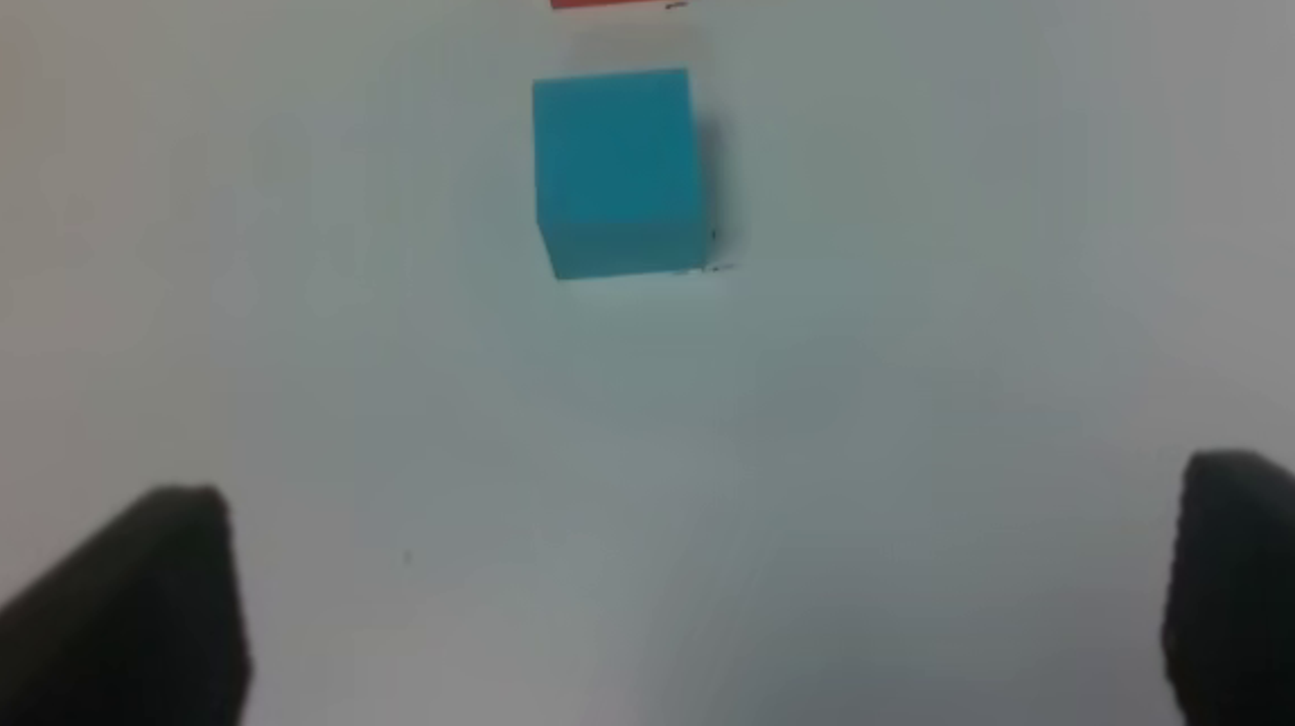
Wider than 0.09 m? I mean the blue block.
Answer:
No
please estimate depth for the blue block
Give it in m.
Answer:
Its depth is about 0.34 m.
